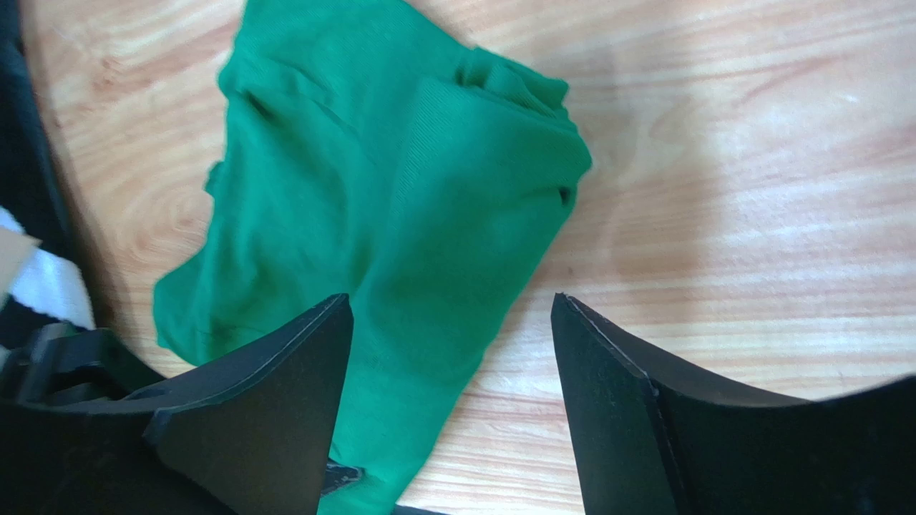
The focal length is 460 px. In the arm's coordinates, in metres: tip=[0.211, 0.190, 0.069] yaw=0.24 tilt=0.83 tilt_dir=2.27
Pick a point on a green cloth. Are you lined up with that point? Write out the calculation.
Green cloth: pixel (380, 190)
Going straight down, the gripper lands at: (493, 285)
Error right in the image ≈ -0.060 m
Error up in the image ≈ 0.036 m
Image right, in the arm's axes = (cos(yaw), sin(yaw)) = (cos(0.24), sin(0.24)) = (0.971, 0.238)
Image up, in the arm's axes = (-sin(yaw), cos(yaw)) = (-0.238, 0.971)
Move = error right * image right + error up * image up = -0.060 * (0.971, 0.238) + 0.036 * (-0.238, 0.971) = (-0.067, 0.021) m
Goal = tip + move = (0.211, 0.190) + (-0.067, 0.021) = (0.144, 0.211) m
Distance to move = sqrt((-0.067)^2 + 0.021^2) = 0.070 m
Lined up (within 0.02 m)? 0.070 >= 0.02, so no
